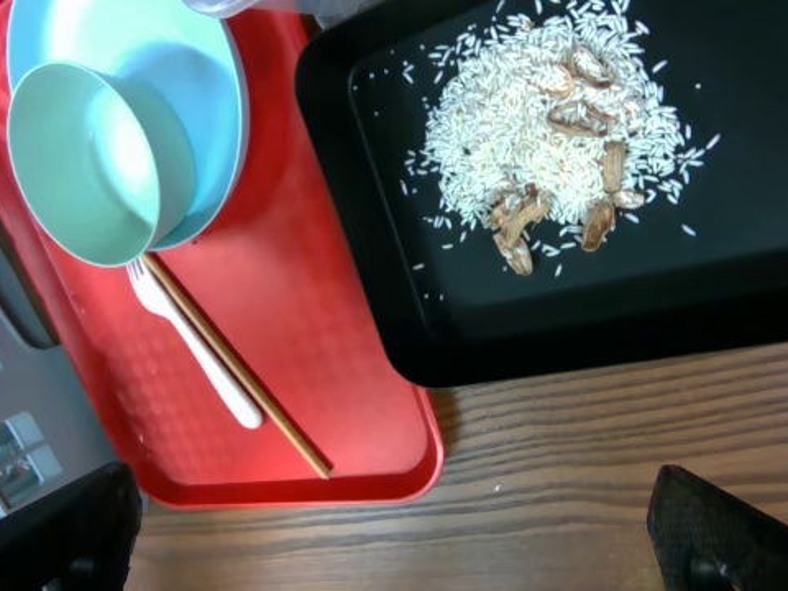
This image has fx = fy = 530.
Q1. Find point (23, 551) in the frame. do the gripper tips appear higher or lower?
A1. higher

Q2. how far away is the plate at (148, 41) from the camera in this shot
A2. 0.319 m

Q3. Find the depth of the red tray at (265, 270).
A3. 0.349 m

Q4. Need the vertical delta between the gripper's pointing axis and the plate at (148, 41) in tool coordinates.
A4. up 0.077 m

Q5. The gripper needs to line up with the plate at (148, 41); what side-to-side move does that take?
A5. left 0.150 m

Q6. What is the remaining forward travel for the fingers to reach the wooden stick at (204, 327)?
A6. 0.262 m

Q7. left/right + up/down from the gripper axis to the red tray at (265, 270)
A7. left 0.086 m, then down 0.059 m

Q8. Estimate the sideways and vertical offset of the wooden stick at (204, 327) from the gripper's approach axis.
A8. left 0.137 m, then down 0.107 m

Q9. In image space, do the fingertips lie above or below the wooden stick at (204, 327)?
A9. below

